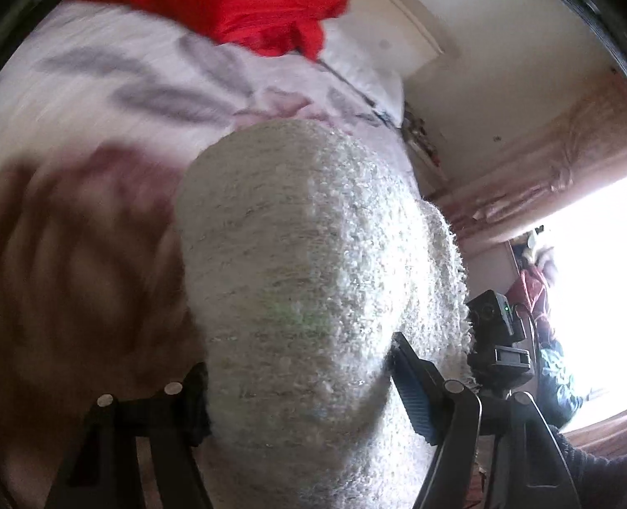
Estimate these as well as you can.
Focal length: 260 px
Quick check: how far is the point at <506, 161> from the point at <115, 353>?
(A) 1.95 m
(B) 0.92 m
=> (A)
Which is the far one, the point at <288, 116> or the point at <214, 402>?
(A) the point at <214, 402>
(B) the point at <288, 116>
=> (B)
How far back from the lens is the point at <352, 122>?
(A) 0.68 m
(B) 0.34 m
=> (A)
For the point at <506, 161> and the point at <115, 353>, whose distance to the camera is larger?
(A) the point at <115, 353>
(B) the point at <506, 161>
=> (B)
